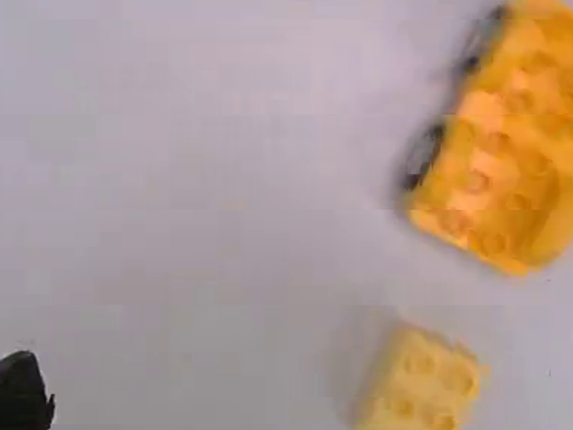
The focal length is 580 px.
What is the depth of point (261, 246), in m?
0.221
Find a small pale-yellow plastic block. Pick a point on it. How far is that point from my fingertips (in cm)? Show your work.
Where the fingertips would meet: at (328, 378), depth ≈ 9.5 cm
Small pale-yellow plastic block: at (417, 403), depth ≈ 20.6 cm
Ahead = object depth - fingertip depth = 20.6 - 9.5 = 11.1 cm
Right of the fingertips ≈ 3.2 cm
Down from the fingertips ≈ 5.0 cm
Straight-line distance = sqrt(ahead^2 + right^2 + down^2) = sqrt(11.1^2 + 3.2^2 + 5.0^2) = 12.6 cm
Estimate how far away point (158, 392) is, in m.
0.219
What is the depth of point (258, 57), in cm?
22.2
